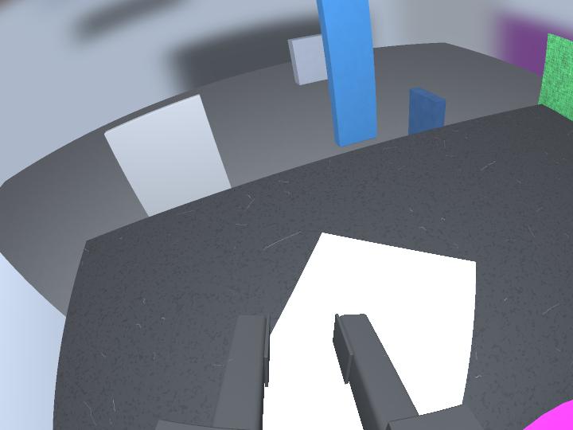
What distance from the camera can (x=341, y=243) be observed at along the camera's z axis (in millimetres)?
186

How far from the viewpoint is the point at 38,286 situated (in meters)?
1.366

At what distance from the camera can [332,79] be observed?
1556mm

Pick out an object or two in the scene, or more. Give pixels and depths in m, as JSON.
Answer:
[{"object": "box", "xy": [399, 310], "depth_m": 0.142}]

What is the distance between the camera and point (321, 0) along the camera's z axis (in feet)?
4.077

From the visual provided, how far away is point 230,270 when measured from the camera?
0.289 m

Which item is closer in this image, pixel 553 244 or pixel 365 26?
pixel 553 244

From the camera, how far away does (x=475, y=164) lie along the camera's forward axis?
13.60 inches

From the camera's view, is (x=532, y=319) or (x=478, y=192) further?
(x=478, y=192)

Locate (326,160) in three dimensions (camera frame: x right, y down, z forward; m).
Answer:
(0.058, -0.079, 0.409)

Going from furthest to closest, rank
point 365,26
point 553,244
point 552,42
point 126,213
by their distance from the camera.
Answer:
point 126,213
point 365,26
point 552,42
point 553,244

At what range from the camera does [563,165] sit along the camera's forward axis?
30.8 centimetres

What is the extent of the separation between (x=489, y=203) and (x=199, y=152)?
1428mm

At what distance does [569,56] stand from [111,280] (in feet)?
3.074

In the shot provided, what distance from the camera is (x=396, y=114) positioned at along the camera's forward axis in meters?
2.129

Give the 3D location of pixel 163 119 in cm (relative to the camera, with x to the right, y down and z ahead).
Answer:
(-61.8, -48.2, 130.9)

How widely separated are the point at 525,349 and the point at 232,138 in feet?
7.621

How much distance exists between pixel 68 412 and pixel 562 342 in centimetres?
46.0
